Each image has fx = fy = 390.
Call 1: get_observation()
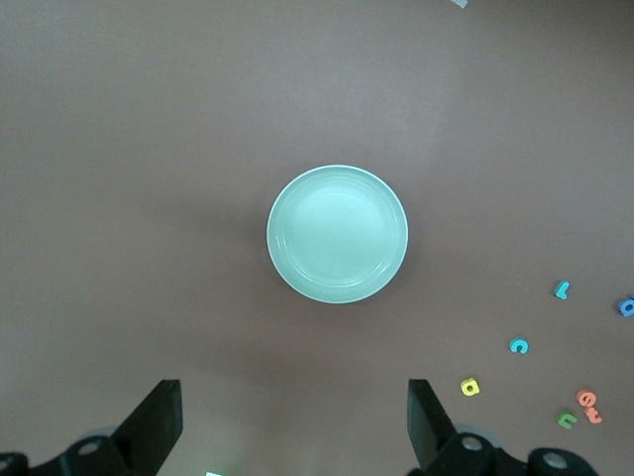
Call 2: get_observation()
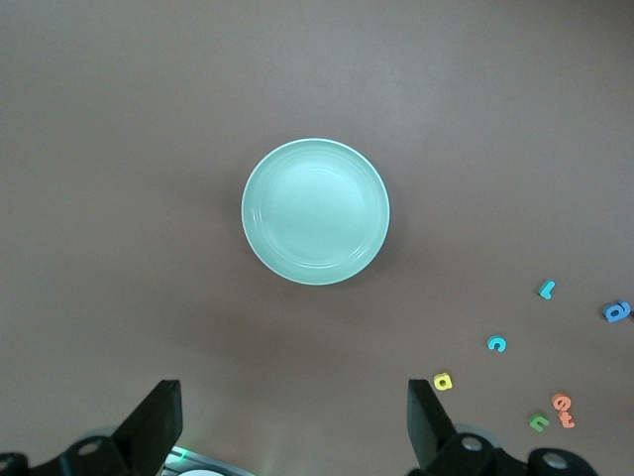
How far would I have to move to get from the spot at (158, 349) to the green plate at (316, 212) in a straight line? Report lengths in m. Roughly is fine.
0.33 meters
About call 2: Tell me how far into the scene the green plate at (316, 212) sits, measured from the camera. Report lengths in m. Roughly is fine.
0.53 meters
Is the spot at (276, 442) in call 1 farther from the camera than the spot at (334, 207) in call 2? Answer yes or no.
Yes
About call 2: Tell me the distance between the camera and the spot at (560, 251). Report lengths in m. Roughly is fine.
0.53 meters
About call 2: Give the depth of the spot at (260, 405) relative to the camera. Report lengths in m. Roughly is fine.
0.62 meters
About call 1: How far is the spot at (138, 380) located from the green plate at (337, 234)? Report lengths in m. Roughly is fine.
0.41 meters
